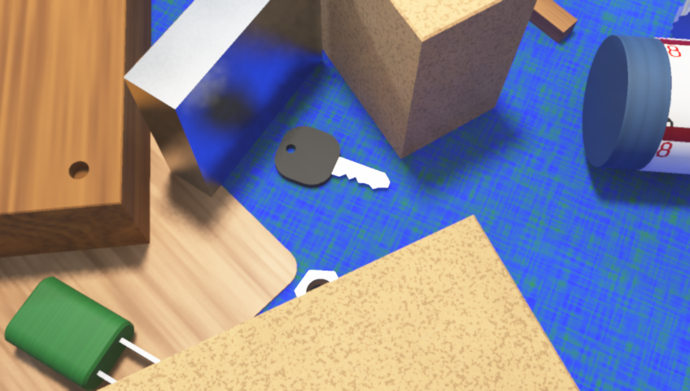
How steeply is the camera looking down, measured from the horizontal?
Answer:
about 66 deg
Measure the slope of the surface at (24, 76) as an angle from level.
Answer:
about 0 deg
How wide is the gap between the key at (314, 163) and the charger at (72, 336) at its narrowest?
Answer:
about 79 millimetres
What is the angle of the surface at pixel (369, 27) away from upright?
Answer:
about 0 deg
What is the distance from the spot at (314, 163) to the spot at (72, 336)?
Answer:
about 108 millimetres
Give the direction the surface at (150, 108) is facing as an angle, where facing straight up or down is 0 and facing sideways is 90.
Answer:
about 90 deg
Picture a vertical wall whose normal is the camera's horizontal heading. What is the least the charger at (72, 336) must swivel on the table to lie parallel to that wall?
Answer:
about 29 deg
